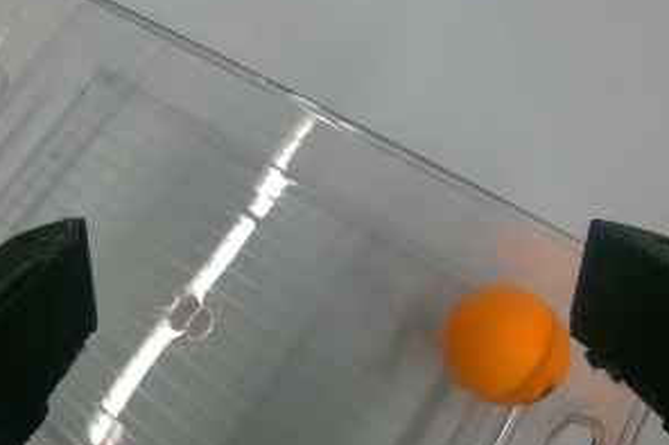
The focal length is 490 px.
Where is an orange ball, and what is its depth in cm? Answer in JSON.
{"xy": [502, 342], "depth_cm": 16.0}
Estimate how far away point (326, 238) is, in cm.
21.8
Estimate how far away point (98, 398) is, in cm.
21.1
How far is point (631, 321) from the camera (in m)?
0.077
